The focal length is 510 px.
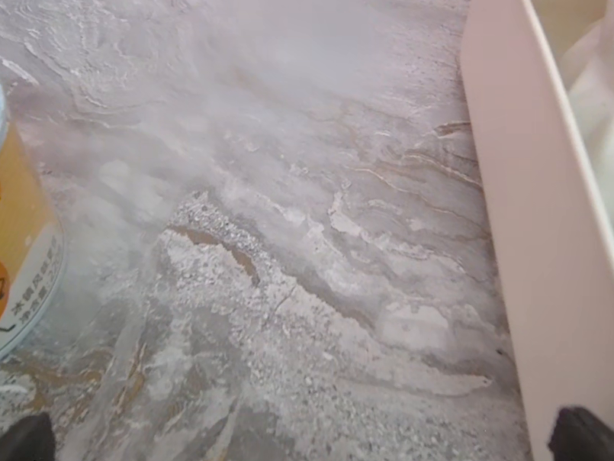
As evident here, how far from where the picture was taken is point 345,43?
252 mm

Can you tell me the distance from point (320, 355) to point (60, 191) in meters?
0.112

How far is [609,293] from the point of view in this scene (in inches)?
4.04

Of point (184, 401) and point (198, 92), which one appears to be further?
point (198, 92)

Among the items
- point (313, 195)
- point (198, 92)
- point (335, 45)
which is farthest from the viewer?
point (335, 45)

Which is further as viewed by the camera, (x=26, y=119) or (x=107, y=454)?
(x=26, y=119)

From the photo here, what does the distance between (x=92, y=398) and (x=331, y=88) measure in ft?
0.491

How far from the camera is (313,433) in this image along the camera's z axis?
0.515 ft

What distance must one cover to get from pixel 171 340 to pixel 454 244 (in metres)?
0.104

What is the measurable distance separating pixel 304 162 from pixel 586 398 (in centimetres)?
12.6

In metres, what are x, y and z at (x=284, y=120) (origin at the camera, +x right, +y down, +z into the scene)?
(-0.010, -0.046, 0.221)

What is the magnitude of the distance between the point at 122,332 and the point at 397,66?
6.53 inches

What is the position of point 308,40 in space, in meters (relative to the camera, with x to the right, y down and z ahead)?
(0.001, -0.091, 0.251)

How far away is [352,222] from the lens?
195mm

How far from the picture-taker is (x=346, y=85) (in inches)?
9.27

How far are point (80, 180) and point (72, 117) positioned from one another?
0.034 metres

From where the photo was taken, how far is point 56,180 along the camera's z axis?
0.196 metres

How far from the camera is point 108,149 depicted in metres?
0.205

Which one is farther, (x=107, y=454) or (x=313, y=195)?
(x=313, y=195)

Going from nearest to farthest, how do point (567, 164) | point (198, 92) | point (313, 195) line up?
point (567, 164)
point (313, 195)
point (198, 92)

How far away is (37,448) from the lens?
0.096m

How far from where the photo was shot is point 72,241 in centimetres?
18.3

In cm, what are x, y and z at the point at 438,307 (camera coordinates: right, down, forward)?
(4.4, 2.3, 18.0)
